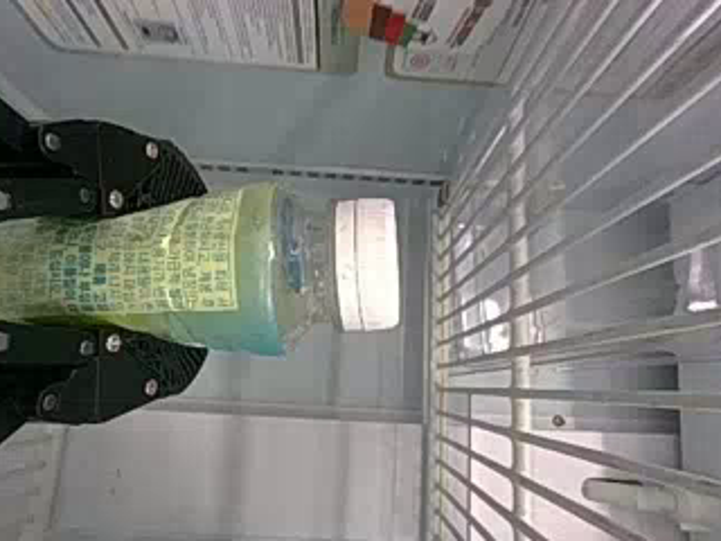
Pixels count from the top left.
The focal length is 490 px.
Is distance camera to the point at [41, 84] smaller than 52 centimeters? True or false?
True
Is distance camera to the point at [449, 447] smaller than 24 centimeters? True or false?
False
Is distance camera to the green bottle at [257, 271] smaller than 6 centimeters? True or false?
False
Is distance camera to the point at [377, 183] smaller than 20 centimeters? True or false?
False
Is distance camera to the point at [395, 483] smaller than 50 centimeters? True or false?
True
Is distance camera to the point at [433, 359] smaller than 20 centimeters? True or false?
False
